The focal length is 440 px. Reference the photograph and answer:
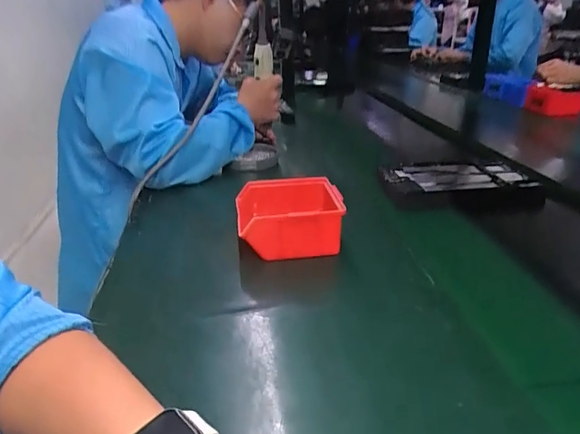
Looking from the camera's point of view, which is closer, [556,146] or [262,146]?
[262,146]

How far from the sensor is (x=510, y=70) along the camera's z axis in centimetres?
200.4

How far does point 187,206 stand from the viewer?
0.77 metres

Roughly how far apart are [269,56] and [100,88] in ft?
0.95

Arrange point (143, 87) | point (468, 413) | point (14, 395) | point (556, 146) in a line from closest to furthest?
point (14, 395) < point (468, 413) < point (143, 87) < point (556, 146)

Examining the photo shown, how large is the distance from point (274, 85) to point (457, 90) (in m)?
1.30

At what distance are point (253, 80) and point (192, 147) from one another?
0.17 m

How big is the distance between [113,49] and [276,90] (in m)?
0.29

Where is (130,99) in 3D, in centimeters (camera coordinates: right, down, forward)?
(-25.1, -18.4, 69.5)

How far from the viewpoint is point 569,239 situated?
0.74 m

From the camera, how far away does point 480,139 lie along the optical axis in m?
1.39

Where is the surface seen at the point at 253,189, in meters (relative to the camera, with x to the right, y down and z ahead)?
(-0.052, -0.039, 0.633)

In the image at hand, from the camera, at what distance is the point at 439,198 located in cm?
71.9

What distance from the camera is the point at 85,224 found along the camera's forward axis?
84.8cm

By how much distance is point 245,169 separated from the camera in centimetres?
86.0

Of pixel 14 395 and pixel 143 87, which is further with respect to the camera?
pixel 143 87

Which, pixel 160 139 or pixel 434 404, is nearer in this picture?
pixel 434 404

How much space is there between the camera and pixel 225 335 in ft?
1.45

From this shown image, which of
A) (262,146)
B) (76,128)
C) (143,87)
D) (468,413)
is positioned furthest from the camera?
(262,146)

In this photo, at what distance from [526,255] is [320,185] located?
403 mm

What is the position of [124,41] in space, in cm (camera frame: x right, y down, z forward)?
(-26.1, -27.7, 70.0)

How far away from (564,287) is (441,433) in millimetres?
560

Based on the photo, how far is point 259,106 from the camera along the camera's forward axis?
875mm
